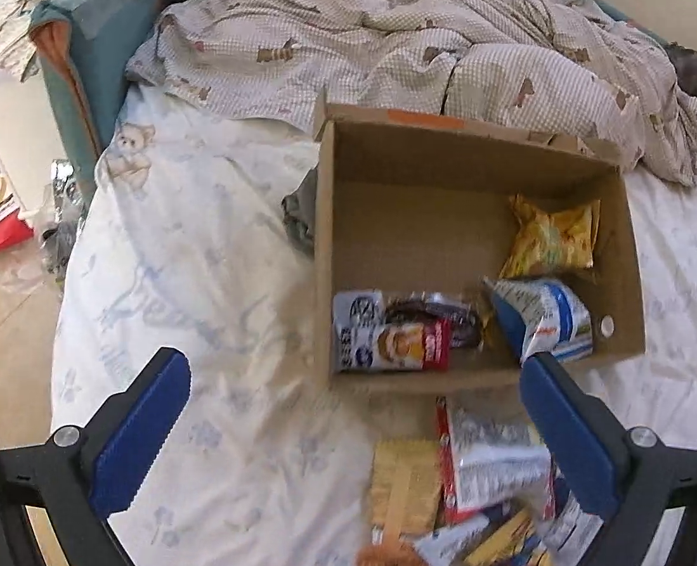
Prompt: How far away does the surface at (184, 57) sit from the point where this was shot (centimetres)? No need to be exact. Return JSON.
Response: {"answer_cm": 54}

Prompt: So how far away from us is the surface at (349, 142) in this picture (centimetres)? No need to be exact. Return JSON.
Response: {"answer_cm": 28}

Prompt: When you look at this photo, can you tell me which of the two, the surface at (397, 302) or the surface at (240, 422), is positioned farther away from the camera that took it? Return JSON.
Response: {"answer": "surface at (397, 302)"}

